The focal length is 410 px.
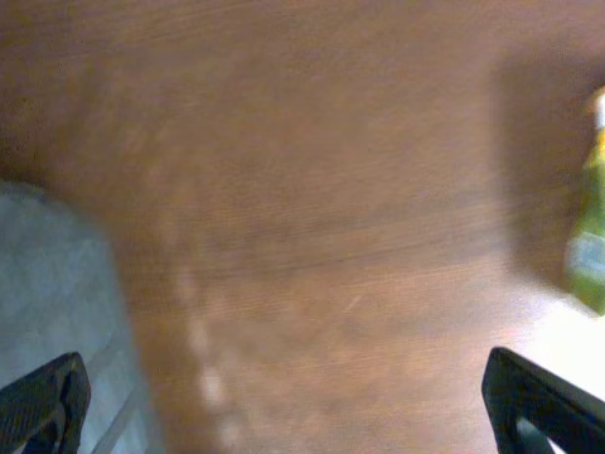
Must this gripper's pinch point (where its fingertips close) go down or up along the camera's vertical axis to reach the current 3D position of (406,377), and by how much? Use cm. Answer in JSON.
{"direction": "down", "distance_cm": 6.8}

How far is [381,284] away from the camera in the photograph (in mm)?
273

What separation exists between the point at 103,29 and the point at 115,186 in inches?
4.08

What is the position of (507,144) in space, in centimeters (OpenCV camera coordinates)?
(12.9, -5.2, 26.2)

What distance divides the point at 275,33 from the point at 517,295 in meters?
0.23

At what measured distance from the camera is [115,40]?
26.6 centimetres

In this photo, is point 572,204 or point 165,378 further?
point 165,378

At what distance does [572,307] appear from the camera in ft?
0.89

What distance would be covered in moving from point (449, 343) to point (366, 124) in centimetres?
15.5

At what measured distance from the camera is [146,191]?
0.27 metres

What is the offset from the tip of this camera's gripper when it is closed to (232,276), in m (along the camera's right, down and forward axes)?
(-0.043, 0.000, 0.182)

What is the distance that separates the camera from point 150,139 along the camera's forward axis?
0.889 ft

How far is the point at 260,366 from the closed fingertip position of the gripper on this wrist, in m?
0.20

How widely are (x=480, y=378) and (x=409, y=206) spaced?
12.6 cm

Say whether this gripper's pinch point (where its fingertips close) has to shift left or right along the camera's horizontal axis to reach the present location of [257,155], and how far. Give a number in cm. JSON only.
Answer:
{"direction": "left", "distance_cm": 2.5}

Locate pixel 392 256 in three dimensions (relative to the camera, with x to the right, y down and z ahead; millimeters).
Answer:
(59, 19, 271)

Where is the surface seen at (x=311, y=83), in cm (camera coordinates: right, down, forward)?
(0.6, -9.2, 26.4)

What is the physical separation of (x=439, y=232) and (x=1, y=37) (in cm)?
32.2

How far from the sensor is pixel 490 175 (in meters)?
0.27

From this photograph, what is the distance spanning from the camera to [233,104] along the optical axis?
10.50 inches

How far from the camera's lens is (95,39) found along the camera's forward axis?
26.7cm

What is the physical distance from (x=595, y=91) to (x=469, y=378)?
199 mm

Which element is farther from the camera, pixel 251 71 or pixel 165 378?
pixel 165 378

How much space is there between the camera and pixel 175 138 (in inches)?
10.64
